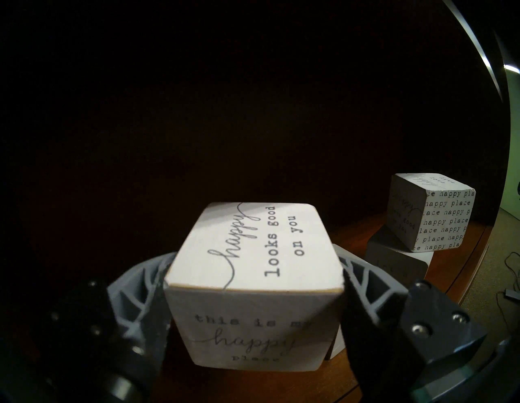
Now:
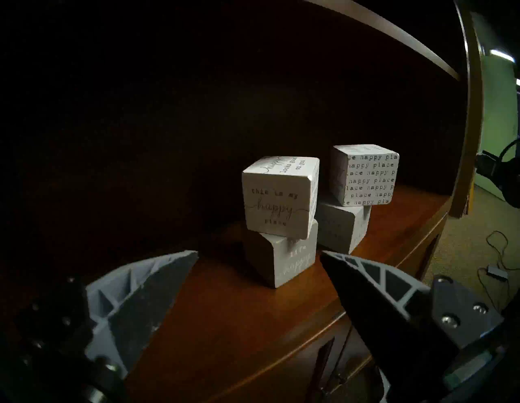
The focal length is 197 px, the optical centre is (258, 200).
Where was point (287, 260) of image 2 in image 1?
hidden
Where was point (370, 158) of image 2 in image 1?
[450, 195]
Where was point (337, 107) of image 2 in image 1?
[380, 125]
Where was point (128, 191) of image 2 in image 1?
[142, 217]
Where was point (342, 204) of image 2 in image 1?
[411, 249]
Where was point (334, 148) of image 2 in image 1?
[398, 177]
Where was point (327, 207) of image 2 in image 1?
[391, 252]
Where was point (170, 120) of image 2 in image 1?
[196, 134]
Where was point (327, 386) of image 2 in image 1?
out of view
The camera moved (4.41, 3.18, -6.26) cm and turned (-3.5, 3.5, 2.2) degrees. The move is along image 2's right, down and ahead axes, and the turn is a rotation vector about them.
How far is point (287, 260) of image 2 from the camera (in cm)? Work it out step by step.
Same point in image 1: hidden, so can't triangulate
Estimated depth ≈ 24.6 cm
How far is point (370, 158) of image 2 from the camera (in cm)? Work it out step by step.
Same point in image 1: (450, 195)
Lens distortion: too large to triangulate
Estimated depth ≈ 25.4 cm
